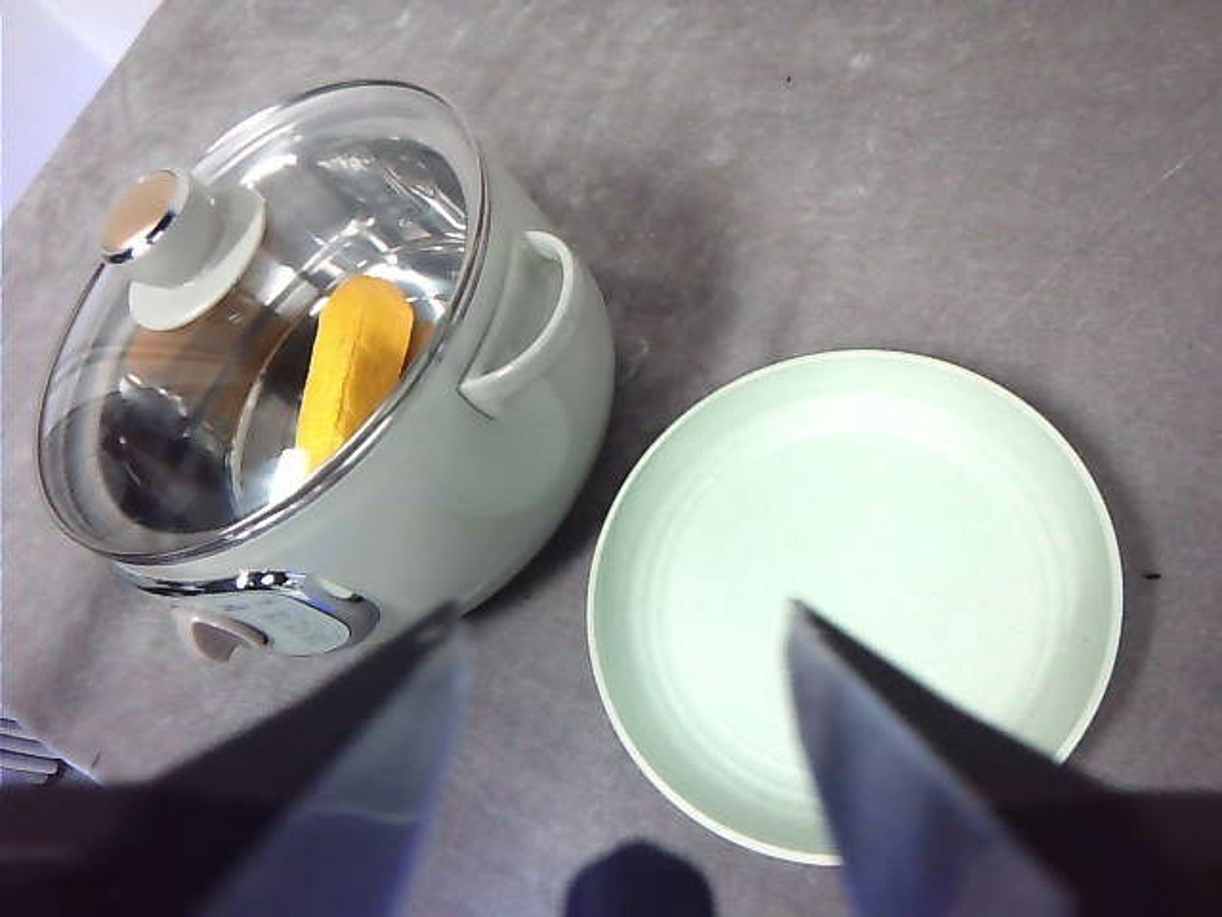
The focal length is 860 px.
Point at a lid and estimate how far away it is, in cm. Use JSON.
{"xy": [273, 297], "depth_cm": 46.3}
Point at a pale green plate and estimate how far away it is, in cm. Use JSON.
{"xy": [884, 488], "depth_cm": 35.7}
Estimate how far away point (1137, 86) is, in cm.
39.4
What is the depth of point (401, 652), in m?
0.108
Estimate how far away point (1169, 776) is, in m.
0.279
